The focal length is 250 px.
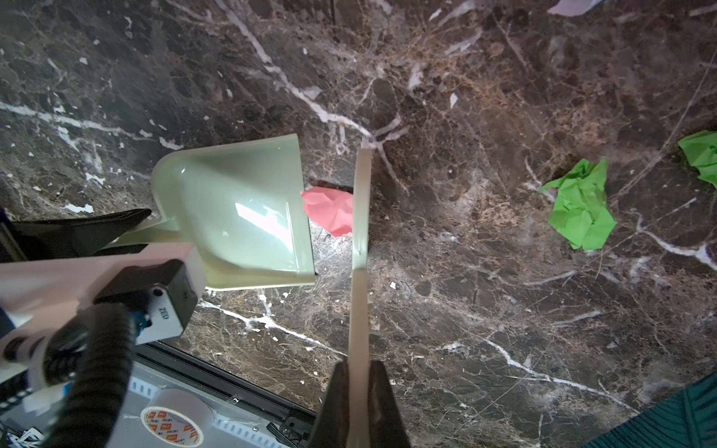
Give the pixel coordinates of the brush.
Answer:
(360, 217)

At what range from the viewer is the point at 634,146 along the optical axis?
179 mm

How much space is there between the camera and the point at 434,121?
0.19m

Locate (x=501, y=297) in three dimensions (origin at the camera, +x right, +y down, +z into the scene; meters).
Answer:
(0.140, 0.058, 0.241)

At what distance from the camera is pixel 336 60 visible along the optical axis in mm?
178

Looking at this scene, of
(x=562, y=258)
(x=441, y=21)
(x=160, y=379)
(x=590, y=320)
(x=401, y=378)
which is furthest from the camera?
(x=160, y=379)

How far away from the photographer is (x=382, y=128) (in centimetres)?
19.3

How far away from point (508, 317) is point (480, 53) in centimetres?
21.8

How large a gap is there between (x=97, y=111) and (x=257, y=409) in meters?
0.38

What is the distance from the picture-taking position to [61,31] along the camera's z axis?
19.1 centimetres

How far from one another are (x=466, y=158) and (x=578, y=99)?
0.08 meters

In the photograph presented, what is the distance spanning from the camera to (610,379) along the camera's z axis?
26.5cm

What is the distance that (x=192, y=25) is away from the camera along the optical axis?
0.590ft

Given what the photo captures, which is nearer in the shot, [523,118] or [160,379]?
[523,118]

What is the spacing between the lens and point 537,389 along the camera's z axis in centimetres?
28.3

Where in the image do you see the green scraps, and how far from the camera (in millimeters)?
(579, 209), 183 millimeters

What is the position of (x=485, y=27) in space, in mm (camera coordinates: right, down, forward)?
(83, -124, 161)

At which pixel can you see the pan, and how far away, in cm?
[240,217], 23.7 cm

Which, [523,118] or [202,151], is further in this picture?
[202,151]

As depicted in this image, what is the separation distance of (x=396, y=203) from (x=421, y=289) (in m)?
0.09
